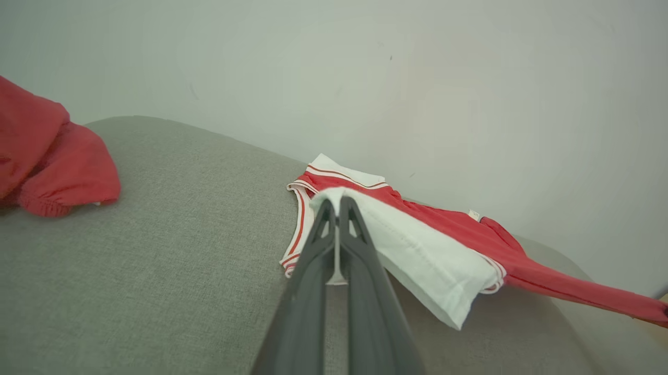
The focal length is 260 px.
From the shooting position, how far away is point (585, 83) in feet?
1.854

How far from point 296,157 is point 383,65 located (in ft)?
0.929

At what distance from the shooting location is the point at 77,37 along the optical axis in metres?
0.499

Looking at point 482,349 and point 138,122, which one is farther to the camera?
point 138,122

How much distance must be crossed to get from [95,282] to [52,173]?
102 millimetres

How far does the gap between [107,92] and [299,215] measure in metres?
0.565

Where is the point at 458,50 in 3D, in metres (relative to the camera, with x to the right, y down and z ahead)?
(0.270, -0.275, 0.534)

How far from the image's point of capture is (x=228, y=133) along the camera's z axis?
0.592 metres

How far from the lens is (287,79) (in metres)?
0.547

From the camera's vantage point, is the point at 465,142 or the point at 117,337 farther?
the point at 465,142

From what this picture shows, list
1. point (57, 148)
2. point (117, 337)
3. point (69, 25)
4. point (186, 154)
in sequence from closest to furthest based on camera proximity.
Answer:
point (117, 337), point (57, 148), point (186, 154), point (69, 25)

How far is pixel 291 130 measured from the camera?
593 millimetres

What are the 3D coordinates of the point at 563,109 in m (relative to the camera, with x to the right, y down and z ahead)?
(0.560, -0.169, 0.590)

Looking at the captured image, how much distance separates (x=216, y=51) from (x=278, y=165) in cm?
29.9

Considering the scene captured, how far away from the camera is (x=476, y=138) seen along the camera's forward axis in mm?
616

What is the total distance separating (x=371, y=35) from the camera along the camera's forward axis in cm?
51.6

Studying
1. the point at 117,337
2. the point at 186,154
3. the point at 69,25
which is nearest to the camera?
the point at 117,337

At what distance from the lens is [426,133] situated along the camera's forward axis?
60.6 centimetres

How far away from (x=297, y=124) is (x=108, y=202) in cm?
40.4

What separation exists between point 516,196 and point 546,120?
21.0 cm

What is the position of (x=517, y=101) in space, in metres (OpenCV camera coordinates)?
(0.435, -0.182, 0.581)

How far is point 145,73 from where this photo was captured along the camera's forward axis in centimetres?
53.4
